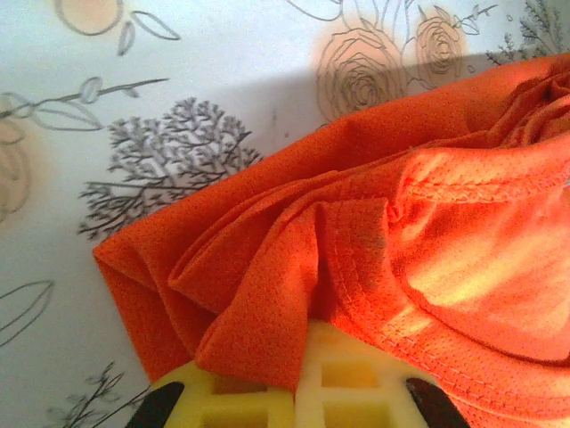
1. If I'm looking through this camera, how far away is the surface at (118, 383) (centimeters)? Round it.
8
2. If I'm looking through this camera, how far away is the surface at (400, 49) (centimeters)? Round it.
12
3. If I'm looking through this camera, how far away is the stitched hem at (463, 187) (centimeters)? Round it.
9
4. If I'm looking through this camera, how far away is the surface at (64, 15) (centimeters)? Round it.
7
